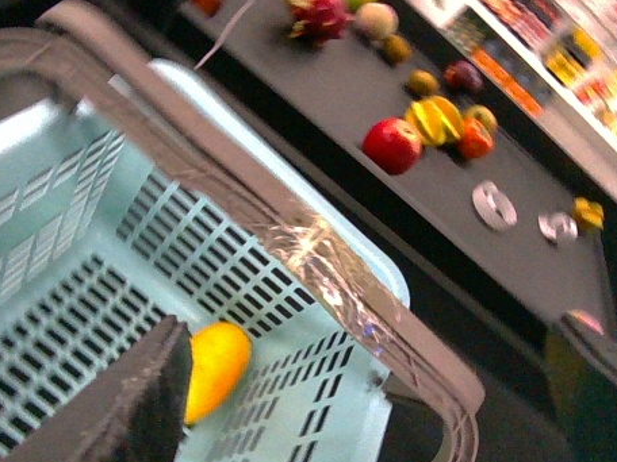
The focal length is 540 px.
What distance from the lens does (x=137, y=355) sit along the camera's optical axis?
0.282 feet

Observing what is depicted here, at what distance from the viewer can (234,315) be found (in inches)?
20.57

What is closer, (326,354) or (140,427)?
(140,427)

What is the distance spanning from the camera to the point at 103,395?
7.5cm

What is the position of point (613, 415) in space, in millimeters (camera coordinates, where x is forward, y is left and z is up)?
(80, -46, -28)

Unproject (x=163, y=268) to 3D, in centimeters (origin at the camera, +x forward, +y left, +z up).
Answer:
(52.4, 14.1, -3.6)

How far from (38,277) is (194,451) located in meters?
0.204

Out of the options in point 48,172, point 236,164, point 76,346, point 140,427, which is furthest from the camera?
point 76,346

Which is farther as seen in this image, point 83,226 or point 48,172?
point 83,226

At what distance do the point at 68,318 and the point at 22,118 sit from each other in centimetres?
22.8

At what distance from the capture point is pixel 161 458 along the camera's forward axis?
0.084 metres

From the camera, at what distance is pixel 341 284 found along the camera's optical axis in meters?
0.231

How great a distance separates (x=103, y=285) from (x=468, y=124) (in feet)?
2.942

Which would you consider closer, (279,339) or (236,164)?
(236,164)

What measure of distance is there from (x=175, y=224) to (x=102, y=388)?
16.54 inches

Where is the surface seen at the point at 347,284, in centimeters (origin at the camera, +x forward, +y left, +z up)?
(23.2, -1.7, -2.3)

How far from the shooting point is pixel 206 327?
518 millimetres

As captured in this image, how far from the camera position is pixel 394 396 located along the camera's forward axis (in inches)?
14.27

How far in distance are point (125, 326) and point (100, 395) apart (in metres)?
0.448

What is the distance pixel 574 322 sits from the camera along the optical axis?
0.095 metres

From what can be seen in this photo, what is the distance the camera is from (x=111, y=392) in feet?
0.248

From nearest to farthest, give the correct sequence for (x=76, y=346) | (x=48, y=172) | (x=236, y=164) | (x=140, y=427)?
(x=140, y=427) → (x=236, y=164) → (x=48, y=172) → (x=76, y=346)

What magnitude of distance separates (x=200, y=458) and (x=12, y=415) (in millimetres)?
157
